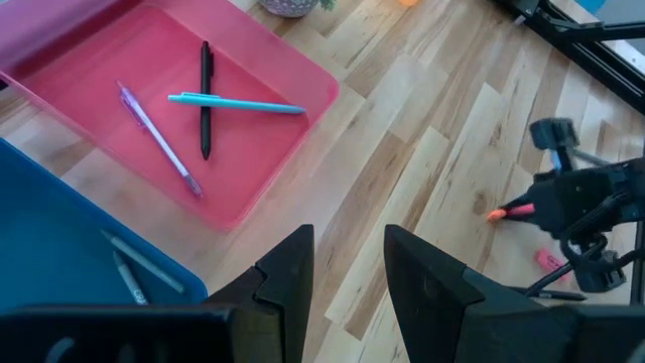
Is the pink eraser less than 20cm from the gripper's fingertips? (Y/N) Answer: N.
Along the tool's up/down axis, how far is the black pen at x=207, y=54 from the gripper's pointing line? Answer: 6.8cm up.
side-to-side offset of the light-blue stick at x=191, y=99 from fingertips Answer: 14.6cm left.
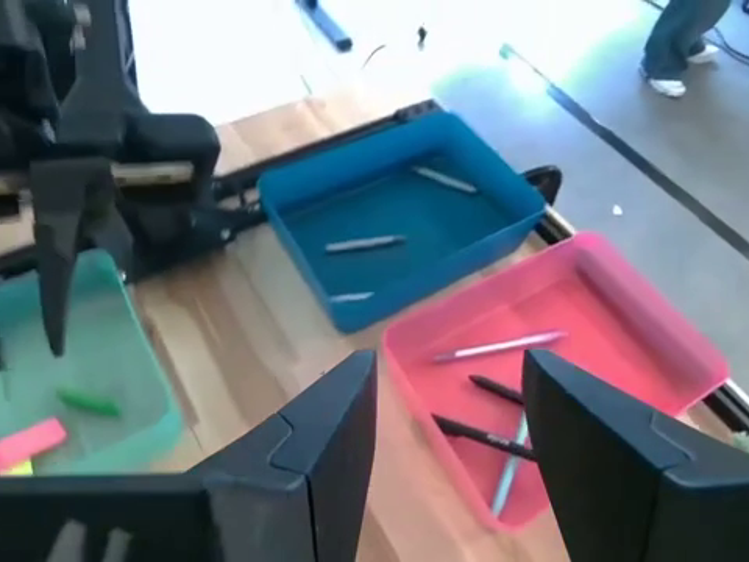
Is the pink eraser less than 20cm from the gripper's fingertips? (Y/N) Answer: N.
